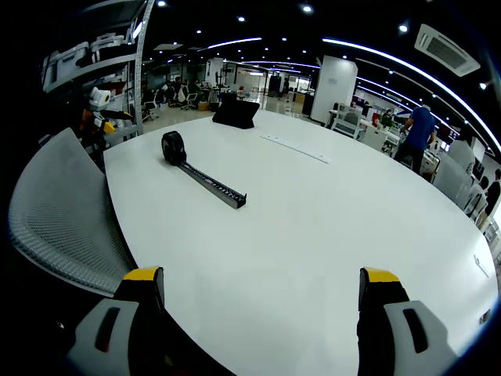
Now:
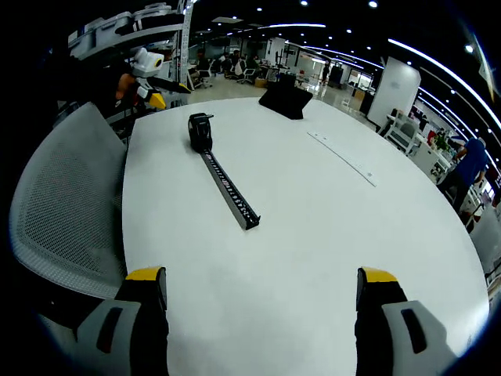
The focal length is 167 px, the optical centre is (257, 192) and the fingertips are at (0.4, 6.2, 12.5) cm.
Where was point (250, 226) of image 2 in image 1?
[240, 205]
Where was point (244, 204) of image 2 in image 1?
[230, 191]
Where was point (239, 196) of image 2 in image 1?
[224, 186]
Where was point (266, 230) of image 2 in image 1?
[253, 207]
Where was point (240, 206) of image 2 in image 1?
[227, 193]
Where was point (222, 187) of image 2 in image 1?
[207, 184]
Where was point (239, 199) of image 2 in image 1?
[224, 189]
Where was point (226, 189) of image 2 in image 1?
[211, 185]
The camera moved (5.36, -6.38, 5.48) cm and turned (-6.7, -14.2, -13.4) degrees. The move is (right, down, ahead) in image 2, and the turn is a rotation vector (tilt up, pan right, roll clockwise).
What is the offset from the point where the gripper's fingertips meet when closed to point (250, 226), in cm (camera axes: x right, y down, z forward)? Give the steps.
Same point in image 1: (240, 205)
Lens distortion: small
With the camera's turn undone = (240, 205) rotated by (6.7, 14.2, 13.4) degrees = (281, 186)
Disparity in y = 186 − 226 = -40 px
Pixels from centre = 186 − 192 = -6 px
Depth = (focal length × move down − pixels from centre × move ahead) ÷ disparity = (167 × (-6.38) − (-6) × 5.48) ÷ (-40) = (-1065.46 − (-32.88)) ÷ (-40) = -1032.58 ÷ (-40) = 25.8 cm
Right of the camera ≈ -1.0 cm
Down from the camera ≈ 5.5 cm
Offset = (right, down, depth) − fingertips = (-1.0, 5.5, 25.8) − (0.4, 6.2, 12.5) = (-1.4, -0.7, 13.3) cm
Between the fingers? no
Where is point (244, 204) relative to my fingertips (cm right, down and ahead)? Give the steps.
Same point in image 1: (230, 191)
Lens distortion: small
With the camera's turn undone = (230, 191) rotated by (6.7, 14.2, 13.4) degrees = (275, 170)
Disparity in y = 170 − 204 = -34 px
Pixels from centre = 170 − 192 = -22 px
Depth = (focal length × move down − pixels from centre × move ahead) ÷ disparity = (167 × (-6.38) − (-22) × 5.48) ÷ (-34) = (-1065.46 − (-120.56)) ÷ (-34) = -944.9 ÷ (-34) = 27.8 cm
Right of the camera = (x − centre x) × depth ÷ focal length = (244 − 257) × 27.8 ÷ 167 = -2.2 cm
Down from the camera = (y − centre y) × depth ÷ focal length = (204 − 192) × 27.8 ÷ 167 = 2.0 cm
Offset = (right, down, depth) − fingertips = (-2.2, 2.0, 27.8) − (0.4, 6.2, 12.5) = (-2.6, -4.2, 15.3) cm
Between the fingers? no
